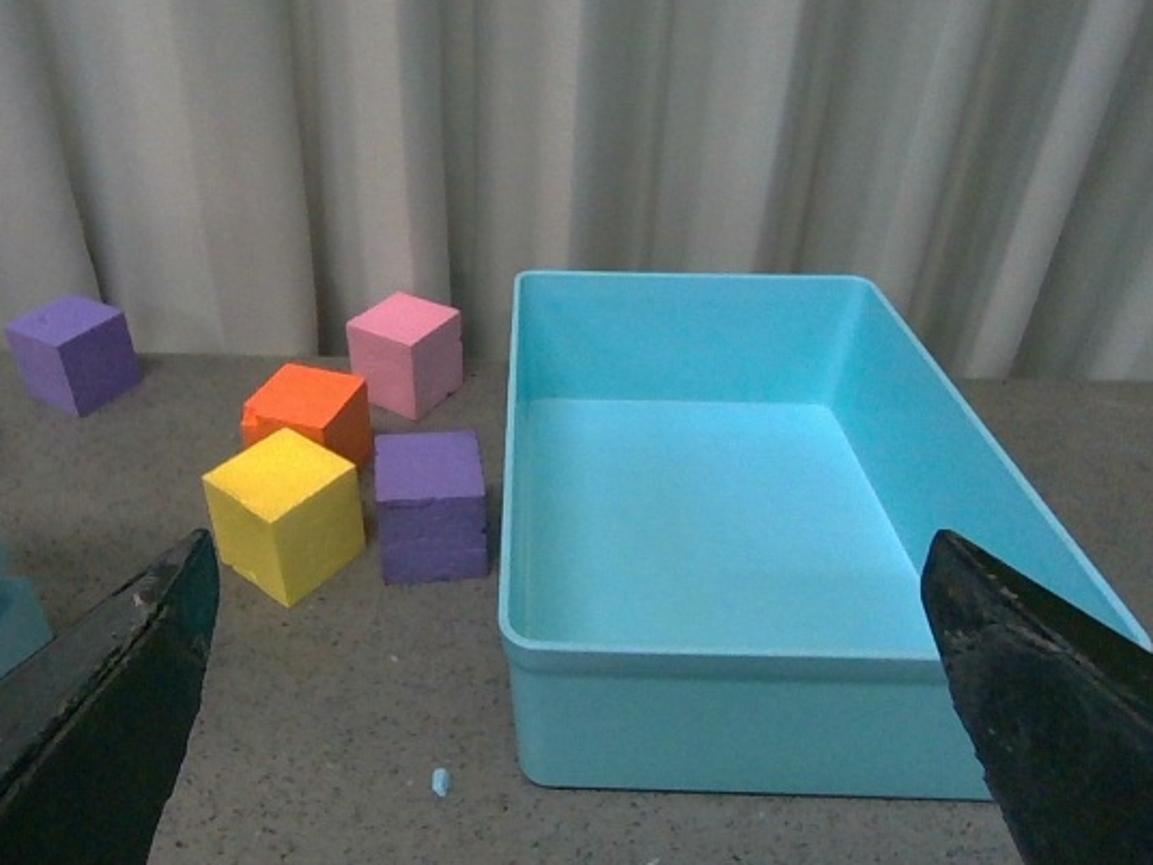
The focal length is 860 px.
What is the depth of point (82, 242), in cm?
65.4
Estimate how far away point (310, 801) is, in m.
0.364
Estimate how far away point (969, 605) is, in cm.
9.1
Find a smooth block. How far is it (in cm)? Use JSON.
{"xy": [74, 345], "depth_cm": 59.4}
